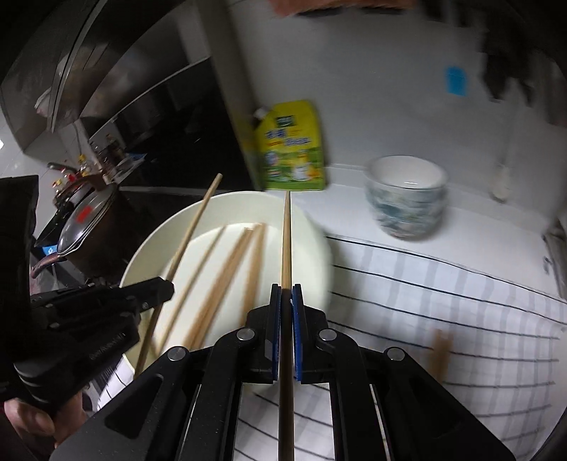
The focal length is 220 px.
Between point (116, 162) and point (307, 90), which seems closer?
point (307, 90)

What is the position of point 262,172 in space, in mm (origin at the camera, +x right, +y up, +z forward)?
(-48, 147, 442)

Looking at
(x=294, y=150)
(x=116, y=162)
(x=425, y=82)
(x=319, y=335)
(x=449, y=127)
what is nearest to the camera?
(x=319, y=335)

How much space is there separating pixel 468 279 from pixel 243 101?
0.460 meters

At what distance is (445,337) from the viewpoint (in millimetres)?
195

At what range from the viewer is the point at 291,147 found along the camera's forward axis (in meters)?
0.387

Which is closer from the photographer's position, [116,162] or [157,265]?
[157,265]

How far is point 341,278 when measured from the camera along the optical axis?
0.284 metres

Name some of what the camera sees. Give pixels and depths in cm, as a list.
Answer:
- striped cloth (442,283): 23.1 cm

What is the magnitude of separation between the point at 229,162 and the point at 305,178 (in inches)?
6.06

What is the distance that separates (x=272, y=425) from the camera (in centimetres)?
17.8

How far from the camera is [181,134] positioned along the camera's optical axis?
39.2 centimetres

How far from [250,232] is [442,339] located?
31.7 cm

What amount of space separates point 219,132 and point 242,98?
3.05 inches

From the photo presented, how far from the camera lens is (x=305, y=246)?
28.9 centimetres

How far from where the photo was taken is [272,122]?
0.371m

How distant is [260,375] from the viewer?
0.210 feet

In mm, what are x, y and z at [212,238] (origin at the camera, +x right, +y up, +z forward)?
(-123, 6, 354)
